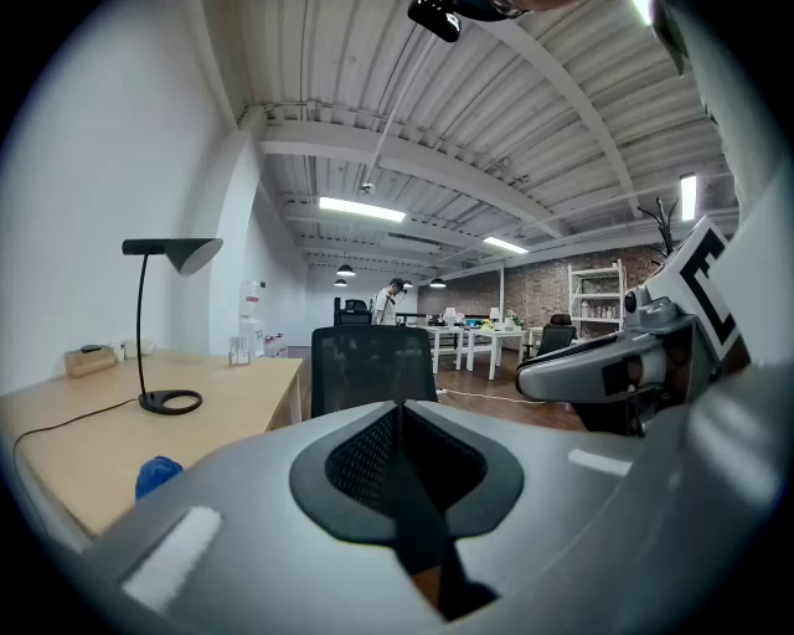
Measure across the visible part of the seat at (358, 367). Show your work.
Real span ≈ 47.5 cm
Edges: (312, 373), (431, 358)
Span in the image = √((431 - 312)² + (373 - 358)²) = 120 px
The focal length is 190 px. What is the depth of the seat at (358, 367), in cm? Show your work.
Distance = focal length · real span / span in the image = 190 · 47.5 / 120 = 75.2 cm
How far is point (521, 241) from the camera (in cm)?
389.2
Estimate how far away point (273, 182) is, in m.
2.094
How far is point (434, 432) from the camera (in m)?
0.078
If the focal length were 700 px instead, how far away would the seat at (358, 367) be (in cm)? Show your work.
Distance = focal length · real span / span in the image = 700 · 47.5 / 120 = 277.1 cm
